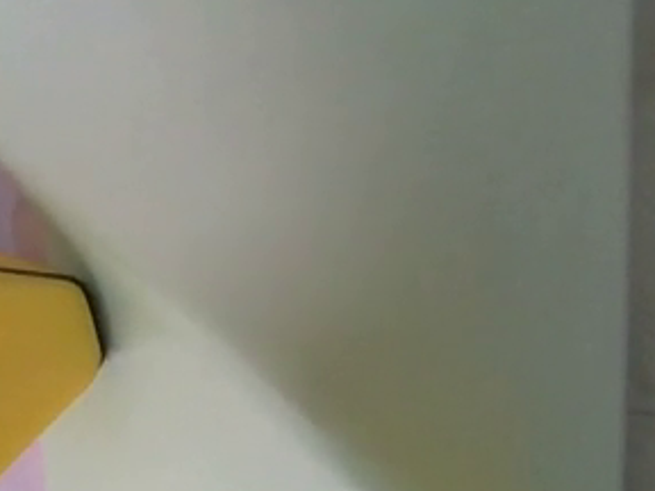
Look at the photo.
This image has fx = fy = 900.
The camera sees the surface at (62, 53) at a depth of 12 centimetres.
The estimated depth of the surface at (78, 317) from the camera is 13 centimetres.
The 3D distance between the surface at (121, 412) and the surface at (581, 430) comes to 8 centimetres.
The surface at (435, 460) appears at a camera distance of 10 centimetres.
Out of the surface at (517, 394) and the surface at (117, 167), closest to the camera is the surface at (517, 394).
Out of the surface at (121, 412) and the surface at (581, 430), the one further from the camera is the surface at (121, 412).
The surface at (117, 167) and the surface at (62, 53) are 2 centimetres apart.
